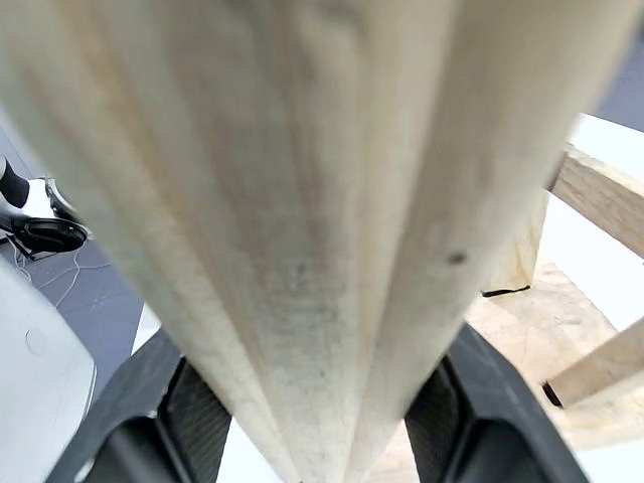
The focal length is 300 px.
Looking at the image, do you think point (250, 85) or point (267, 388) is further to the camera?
point (267, 388)

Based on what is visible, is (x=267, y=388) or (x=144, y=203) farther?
(x=267, y=388)

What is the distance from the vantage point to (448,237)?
0.040 m

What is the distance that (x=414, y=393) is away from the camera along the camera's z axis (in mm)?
67

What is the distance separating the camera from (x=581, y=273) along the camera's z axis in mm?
267

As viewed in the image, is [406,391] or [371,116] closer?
[371,116]

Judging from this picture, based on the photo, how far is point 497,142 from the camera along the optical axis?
34mm

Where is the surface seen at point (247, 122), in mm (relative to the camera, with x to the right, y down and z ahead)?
(-8, -15, 32)

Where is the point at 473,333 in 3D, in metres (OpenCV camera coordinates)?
(0.033, 0.015, 0.066)

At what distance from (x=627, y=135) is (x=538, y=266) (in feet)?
0.904

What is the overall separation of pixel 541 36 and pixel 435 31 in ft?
0.034

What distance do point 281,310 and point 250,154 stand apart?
24 mm

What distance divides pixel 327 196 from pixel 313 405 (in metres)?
0.046

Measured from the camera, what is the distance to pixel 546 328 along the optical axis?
23.9 cm

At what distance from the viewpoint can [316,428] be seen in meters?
0.069

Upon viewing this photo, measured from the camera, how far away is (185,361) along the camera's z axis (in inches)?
2.41

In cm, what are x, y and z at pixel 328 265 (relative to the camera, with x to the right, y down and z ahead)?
(0.1, 0.0, 4.1)

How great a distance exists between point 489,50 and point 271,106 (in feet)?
0.071

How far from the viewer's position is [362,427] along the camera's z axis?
0.070m

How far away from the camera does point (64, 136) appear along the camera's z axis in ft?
0.112
